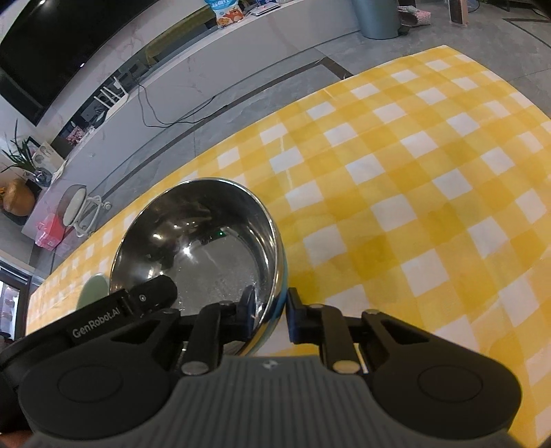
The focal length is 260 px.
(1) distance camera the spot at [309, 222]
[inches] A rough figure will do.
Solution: 9 inches
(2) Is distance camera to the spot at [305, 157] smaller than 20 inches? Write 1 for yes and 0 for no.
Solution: 1
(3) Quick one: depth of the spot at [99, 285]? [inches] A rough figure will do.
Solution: 10 inches
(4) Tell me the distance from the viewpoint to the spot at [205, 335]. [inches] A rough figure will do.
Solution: 3 inches
